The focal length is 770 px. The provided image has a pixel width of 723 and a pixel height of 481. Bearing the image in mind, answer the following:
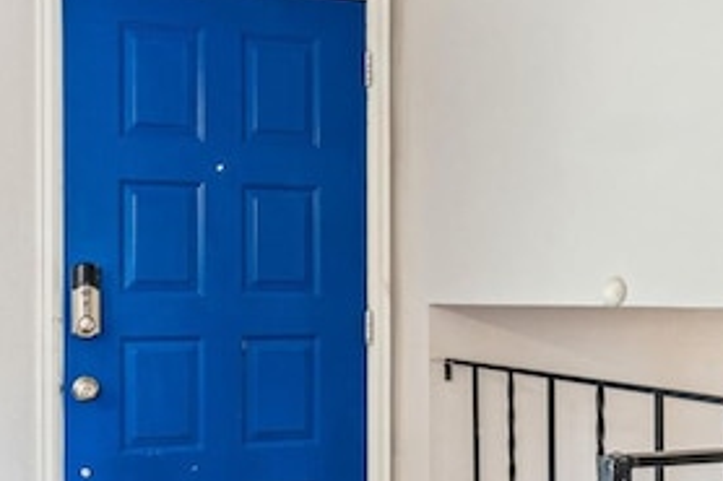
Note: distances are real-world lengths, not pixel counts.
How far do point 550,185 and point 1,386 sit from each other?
1517 millimetres

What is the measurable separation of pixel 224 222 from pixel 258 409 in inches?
22.6

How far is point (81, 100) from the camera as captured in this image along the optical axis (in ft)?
6.96

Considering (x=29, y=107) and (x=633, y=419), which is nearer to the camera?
(x=29, y=107)

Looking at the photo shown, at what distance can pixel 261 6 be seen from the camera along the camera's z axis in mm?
2380

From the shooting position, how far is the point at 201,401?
2.20 m

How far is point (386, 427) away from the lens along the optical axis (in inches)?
94.9

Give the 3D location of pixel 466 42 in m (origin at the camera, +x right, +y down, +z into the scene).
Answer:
(0.26, -0.52, 2.23)

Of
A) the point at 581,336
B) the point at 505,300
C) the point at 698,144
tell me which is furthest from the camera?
the point at 581,336

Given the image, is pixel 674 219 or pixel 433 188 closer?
pixel 674 219

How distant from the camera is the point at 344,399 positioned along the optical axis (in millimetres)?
2380

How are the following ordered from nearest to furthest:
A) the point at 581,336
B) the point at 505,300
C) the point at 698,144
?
the point at 698,144
the point at 505,300
the point at 581,336

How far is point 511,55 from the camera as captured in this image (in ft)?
6.71

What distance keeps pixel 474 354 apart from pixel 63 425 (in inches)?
48.3

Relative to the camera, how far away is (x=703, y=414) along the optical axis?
2.70 m

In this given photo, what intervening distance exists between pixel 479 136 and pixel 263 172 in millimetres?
623

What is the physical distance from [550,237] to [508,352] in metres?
0.61

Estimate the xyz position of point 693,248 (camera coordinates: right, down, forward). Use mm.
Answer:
(574, 24, 1503)

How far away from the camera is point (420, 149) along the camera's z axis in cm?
245

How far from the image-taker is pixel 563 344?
2449 millimetres

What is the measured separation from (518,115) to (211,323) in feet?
3.28

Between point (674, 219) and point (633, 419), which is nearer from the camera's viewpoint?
point (674, 219)

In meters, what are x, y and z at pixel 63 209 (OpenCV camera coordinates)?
(-0.84, -0.09, 2.07)
